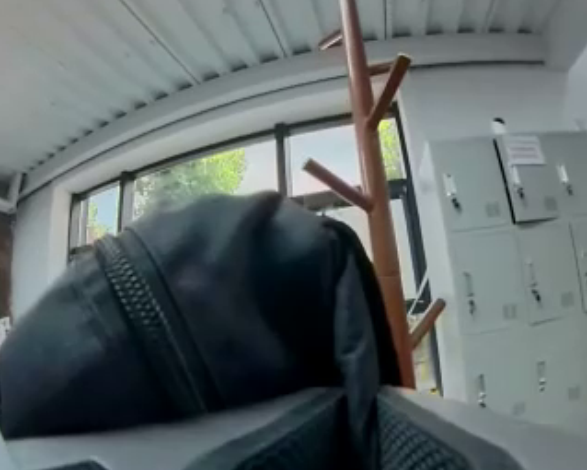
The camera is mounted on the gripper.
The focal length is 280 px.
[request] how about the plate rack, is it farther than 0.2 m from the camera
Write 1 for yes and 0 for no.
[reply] Plate rack not visible.
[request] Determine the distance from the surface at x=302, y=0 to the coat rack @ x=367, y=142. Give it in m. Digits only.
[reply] 1.74
